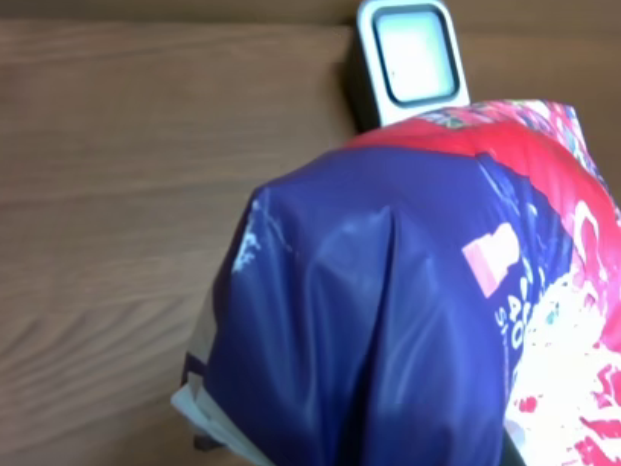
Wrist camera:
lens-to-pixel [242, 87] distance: 45.8 centimeters
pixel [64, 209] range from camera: 39.4 centimeters
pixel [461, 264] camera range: 6.8 centimeters
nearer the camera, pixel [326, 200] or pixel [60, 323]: pixel [326, 200]
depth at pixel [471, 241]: 7.1 centimeters
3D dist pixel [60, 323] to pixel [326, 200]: 34.9 centimeters
